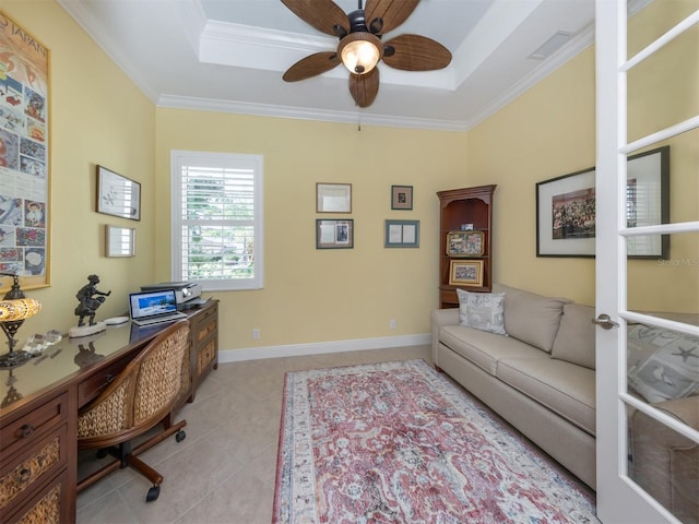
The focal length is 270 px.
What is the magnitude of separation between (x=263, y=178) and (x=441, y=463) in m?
3.01

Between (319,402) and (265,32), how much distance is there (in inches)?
126

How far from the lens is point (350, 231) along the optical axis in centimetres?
329

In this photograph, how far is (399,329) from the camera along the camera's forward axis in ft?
11.4

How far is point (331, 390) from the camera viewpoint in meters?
2.40

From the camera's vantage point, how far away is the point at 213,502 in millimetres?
1367

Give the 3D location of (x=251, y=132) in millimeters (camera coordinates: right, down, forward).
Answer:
(-1105, -1463, 3057)

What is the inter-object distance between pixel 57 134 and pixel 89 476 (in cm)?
194

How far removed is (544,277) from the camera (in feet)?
8.26

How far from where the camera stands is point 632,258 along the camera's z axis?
1137 millimetres

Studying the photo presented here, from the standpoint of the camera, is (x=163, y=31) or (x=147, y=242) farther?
(x=147, y=242)

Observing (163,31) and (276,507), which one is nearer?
(276,507)

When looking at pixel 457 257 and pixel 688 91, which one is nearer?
pixel 688 91

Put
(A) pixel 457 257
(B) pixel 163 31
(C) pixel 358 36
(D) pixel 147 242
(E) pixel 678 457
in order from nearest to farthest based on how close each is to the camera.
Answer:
1. (E) pixel 678 457
2. (C) pixel 358 36
3. (B) pixel 163 31
4. (D) pixel 147 242
5. (A) pixel 457 257

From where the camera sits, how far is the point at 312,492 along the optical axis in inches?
55.4

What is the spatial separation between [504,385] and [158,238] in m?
3.46

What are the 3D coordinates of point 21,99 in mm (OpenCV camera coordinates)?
(-1699, -839, 1399)

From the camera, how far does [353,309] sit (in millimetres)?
3361

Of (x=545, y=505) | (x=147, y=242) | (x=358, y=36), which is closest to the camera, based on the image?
(x=545, y=505)

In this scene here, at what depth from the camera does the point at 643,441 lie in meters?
1.09

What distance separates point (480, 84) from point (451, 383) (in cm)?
291

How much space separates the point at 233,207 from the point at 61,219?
147cm

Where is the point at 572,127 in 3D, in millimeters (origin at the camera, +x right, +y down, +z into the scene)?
(1831, -1106, 2217)
